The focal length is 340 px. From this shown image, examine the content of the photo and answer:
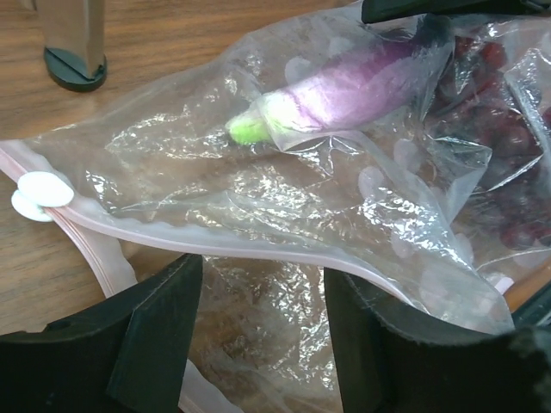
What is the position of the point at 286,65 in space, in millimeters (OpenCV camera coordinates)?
(3, -82, 191)

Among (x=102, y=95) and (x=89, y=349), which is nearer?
(x=89, y=349)

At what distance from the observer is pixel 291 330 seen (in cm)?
16.6

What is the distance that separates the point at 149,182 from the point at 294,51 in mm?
114

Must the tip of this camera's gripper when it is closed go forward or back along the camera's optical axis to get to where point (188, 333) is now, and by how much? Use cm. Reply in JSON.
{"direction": "back", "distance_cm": 2.0}

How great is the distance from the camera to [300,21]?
207 millimetres

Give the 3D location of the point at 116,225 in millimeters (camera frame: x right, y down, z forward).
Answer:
(-66, 7, 134)

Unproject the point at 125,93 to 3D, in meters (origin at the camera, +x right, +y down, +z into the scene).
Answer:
(-0.073, -0.054, 0.155)

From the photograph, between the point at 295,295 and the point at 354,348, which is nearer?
the point at 354,348

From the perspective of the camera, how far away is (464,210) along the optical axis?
224 mm

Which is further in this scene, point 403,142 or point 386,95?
point 403,142

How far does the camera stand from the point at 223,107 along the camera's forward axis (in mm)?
176

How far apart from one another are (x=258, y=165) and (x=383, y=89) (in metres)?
0.08

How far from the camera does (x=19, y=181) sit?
12.3cm

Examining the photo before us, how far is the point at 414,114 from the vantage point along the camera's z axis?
0.677ft

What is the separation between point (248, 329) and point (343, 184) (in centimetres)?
8.9

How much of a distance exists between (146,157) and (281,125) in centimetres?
6.4

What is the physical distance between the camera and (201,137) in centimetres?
16.8

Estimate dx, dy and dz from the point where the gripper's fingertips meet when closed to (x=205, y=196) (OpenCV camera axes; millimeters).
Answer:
(-28, -30, 11)

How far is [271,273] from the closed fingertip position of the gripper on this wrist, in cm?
1.9

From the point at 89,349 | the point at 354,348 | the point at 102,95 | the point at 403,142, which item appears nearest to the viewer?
the point at 89,349

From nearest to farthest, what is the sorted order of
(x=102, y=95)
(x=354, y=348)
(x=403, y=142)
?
(x=354, y=348) < (x=102, y=95) < (x=403, y=142)

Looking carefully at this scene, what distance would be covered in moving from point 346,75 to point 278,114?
43 mm

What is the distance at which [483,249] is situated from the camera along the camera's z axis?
225mm

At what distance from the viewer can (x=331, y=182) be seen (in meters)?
0.18

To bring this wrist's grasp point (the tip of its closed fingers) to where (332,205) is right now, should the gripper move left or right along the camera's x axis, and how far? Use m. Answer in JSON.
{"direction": "right", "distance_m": 0.036}
